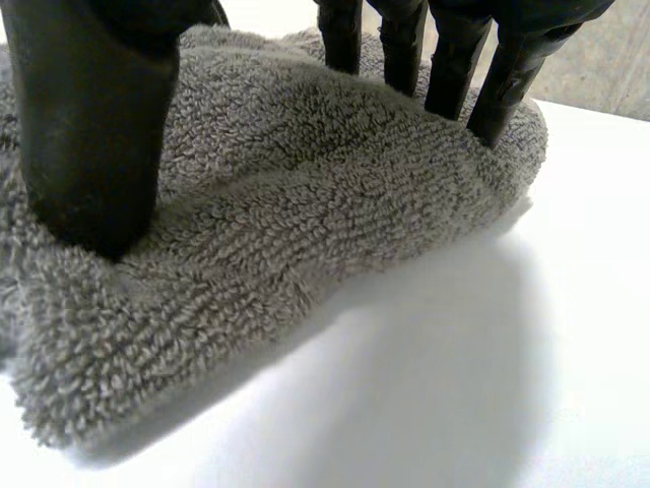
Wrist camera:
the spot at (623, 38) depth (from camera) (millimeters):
497
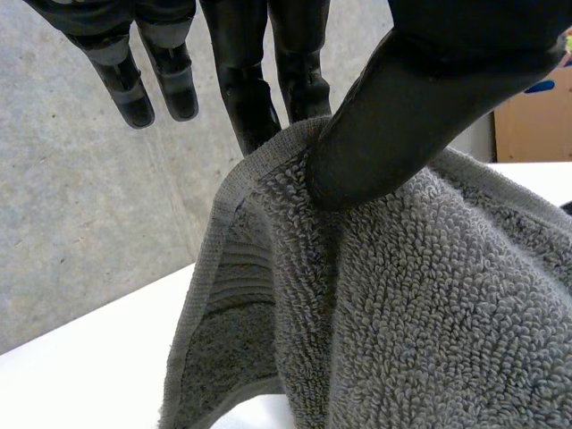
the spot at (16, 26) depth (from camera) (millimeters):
503
